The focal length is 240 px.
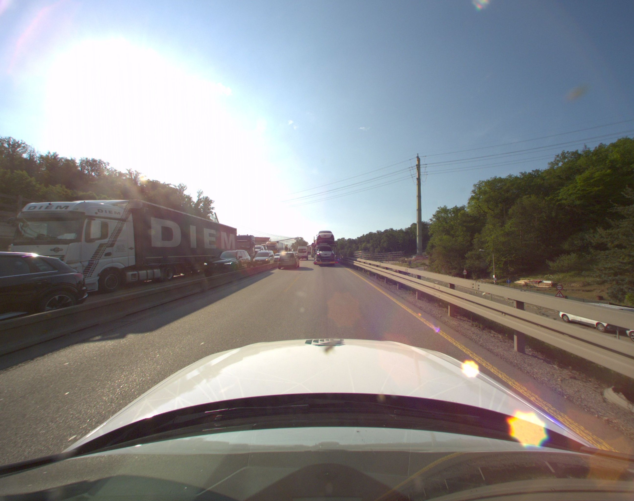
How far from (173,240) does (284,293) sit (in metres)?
9.09

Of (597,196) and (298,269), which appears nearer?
(298,269)

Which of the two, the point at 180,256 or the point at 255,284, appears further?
the point at 180,256

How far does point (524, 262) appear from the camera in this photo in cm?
4660

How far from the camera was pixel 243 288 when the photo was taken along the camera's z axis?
10.2m

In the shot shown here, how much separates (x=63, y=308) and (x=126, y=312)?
1.38 metres

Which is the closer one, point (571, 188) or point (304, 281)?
point (304, 281)

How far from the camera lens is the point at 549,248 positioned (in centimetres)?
4645

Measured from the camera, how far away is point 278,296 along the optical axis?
26.6ft

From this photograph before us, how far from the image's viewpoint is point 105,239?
9461mm

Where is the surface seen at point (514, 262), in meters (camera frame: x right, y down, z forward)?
(39.24, 2.73, 48.36)

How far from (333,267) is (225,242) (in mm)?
10171

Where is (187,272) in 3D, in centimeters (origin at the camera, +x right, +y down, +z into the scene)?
(-860, 150, 1521)

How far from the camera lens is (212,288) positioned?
33.6ft

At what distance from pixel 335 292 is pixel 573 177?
73041mm

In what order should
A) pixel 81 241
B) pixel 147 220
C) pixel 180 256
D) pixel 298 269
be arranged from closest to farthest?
pixel 81 241
pixel 147 220
pixel 180 256
pixel 298 269

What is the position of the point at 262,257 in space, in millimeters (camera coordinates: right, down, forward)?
(-6437, 896, 26014)

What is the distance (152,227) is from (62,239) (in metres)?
3.80

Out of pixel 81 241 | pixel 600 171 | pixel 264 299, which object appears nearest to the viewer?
pixel 264 299

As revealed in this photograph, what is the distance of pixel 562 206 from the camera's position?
170 feet

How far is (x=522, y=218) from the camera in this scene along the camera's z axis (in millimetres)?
48099

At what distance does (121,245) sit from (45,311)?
280 inches

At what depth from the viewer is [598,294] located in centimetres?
3113
